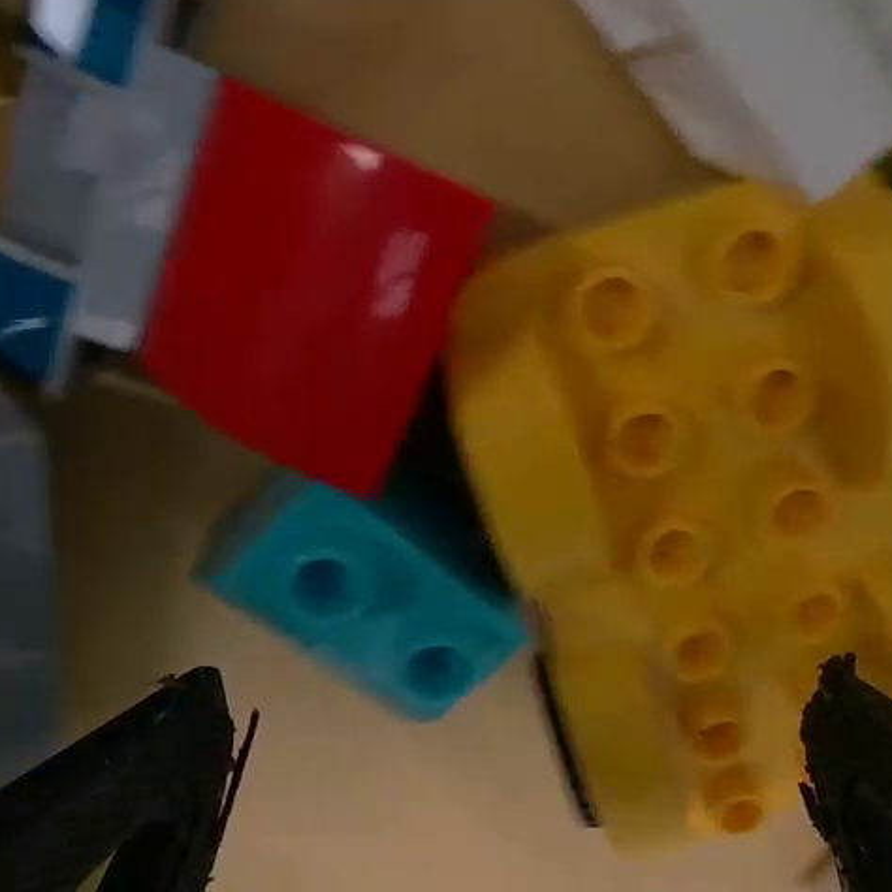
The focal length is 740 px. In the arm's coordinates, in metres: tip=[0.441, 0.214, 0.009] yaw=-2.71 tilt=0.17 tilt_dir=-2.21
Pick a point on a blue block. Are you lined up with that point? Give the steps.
Blue block: pixel (311, 557)
Going straight down, the gripper lands at: (491, 602)
Error right in the image ~ -0.023 m
Error up in the image ~ 0.024 m
Image right, in the arm's axes = (cos(yaw), sin(yaw)) = (cos(-2.71), sin(-2.71)) = (-0.908, -0.418)
Image up, in the arm's axes = (-sin(yaw), cos(yaw)) = (0.418, -0.908)
Move = error right * image right + error up * image up = -0.023 * (-0.908, -0.418) + 0.024 * (0.418, -0.908) = (0.031, -0.012) m
Goal = tip + move = (0.441, 0.214) + (0.031, -0.012) = (0.472, 0.202) m
Length of the move = sqrt(0.031**2 + (-0.012)**2) = 0.033 m
Lined up (within 0.02 m)? 0.033 >= 0.02, so no
